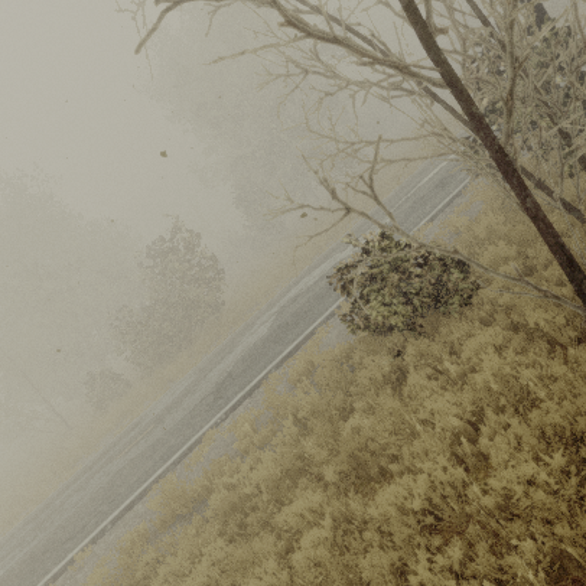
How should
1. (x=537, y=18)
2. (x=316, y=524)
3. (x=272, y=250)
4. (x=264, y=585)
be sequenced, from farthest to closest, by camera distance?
1. (x=272, y=250)
2. (x=537, y=18)
3. (x=316, y=524)
4. (x=264, y=585)

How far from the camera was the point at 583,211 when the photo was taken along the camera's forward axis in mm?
7586

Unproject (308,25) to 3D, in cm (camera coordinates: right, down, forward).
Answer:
(14, -265, 434)

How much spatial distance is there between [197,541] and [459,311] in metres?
5.41

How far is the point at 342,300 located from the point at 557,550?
29.6ft

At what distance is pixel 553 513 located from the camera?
3843 millimetres

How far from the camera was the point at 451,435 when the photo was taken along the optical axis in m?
5.67

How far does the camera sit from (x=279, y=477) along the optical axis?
7.10 metres

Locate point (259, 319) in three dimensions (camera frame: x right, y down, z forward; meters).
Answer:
(-1.29, 0.92, 17.22)

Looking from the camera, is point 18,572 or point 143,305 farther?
point 143,305

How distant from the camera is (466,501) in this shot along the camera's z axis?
5.10m

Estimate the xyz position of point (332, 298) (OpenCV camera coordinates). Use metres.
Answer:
(1.11, 0.09, 13.31)

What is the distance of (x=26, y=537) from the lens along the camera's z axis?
1362cm

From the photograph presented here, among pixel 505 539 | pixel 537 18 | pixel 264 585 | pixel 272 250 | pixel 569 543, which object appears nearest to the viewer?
pixel 569 543

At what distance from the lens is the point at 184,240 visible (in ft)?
71.2

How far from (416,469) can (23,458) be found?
107 ft

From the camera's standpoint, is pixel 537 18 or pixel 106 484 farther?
pixel 106 484

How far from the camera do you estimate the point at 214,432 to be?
11077 millimetres

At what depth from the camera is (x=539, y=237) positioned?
308 inches

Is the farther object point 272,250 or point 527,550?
point 272,250

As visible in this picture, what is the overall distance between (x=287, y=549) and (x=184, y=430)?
6.85 meters

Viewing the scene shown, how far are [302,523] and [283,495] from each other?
1.10 meters
